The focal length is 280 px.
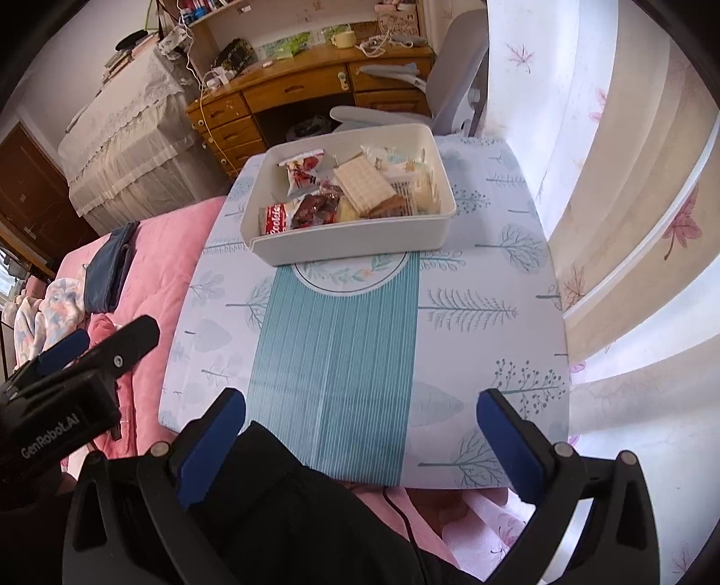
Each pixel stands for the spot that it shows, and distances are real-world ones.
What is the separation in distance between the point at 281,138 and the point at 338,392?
4.995ft

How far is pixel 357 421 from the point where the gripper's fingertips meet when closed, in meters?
0.231

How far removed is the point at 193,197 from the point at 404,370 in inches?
65.51

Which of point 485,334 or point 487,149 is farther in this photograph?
point 487,149

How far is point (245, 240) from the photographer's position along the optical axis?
394 mm

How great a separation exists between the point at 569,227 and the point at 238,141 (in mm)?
1474

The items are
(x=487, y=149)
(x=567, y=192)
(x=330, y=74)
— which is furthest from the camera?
(x=330, y=74)

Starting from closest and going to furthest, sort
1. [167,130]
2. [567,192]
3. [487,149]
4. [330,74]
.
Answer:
[567,192] → [487,149] → [330,74] → [167,130]

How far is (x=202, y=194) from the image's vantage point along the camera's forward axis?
4.404ft

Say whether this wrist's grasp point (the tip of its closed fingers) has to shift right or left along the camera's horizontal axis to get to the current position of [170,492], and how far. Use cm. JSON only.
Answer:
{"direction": "left", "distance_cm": 5.3}

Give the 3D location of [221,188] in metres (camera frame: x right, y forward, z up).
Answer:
(-0.876, 1.448, 0.763)

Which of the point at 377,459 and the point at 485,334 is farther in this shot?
the point at 485,334

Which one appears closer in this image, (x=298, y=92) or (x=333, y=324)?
(x=333, y=324)

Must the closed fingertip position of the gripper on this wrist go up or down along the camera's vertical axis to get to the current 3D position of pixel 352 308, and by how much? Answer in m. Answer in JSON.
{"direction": "up", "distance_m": 0.038}

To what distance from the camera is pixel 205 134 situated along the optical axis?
41.47 inches

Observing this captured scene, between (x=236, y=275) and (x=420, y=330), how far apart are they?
0.332m

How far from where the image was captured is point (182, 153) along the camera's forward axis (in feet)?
3.584

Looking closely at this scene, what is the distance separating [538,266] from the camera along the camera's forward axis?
1.217 feet

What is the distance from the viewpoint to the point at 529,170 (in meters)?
0.429

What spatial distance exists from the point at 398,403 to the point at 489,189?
1.359ft

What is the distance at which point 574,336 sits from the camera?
29.9cm

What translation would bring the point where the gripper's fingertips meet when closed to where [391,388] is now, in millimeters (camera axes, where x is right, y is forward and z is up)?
(38, 215, -64)

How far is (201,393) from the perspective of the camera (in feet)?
1.256

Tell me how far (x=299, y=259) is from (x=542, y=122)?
52.2cm

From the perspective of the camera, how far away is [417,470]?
0.974 ft

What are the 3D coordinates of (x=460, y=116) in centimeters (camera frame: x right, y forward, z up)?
(26.6, 56.5, 51.7)

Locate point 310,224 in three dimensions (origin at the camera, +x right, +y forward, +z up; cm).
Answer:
(-7.4, 38.9, 12.6)
